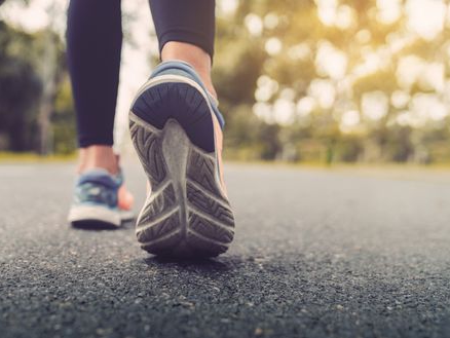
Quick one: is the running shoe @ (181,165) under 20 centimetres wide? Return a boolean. true
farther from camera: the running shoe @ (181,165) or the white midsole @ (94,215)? the white midsole
